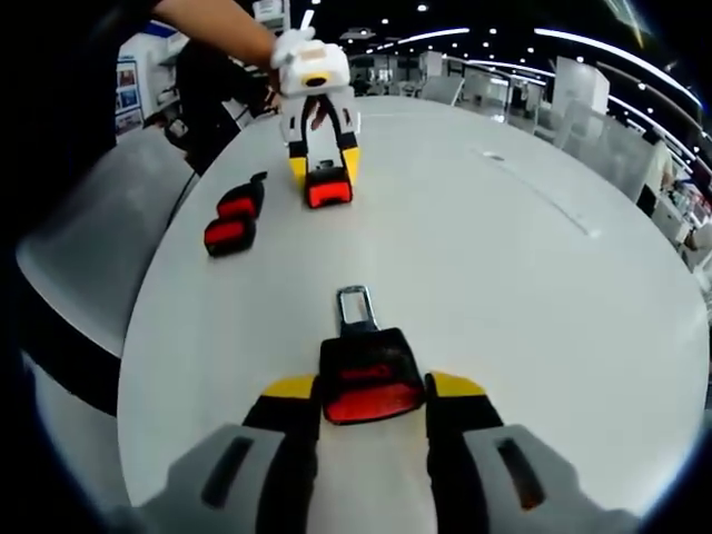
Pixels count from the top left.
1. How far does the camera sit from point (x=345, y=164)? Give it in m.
Point (x=345, y=164) has a depth from the camera of 0.256 m.
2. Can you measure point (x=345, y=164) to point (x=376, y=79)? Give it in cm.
Going straight from point (x=345, y=164) to point (x=376, y=79) covers 642.7 cm.
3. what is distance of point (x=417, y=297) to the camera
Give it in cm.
The camera is separated from point (x=417, y=297) by 16.7 cm.
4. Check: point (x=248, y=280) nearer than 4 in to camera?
nope
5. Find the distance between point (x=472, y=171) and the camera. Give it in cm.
In this image, the depth of point (x=472, y=171) is roughly 33.3 cm.
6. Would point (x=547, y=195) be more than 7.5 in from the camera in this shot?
yep
